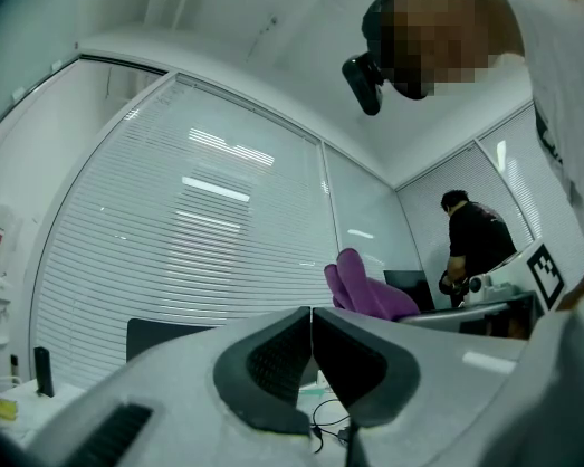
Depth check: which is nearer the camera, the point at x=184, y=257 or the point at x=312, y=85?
The point at x=184, y=257

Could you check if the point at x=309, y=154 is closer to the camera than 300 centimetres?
Yes

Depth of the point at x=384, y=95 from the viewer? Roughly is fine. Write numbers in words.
Two hundred twenty-five centimetres

